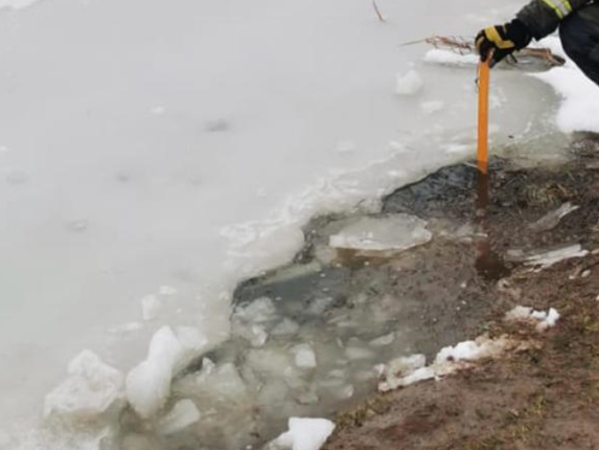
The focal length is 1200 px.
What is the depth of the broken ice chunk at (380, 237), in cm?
369.3
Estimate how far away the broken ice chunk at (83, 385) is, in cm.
298.6
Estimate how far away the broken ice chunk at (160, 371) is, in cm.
300.2
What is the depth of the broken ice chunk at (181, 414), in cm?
294.7
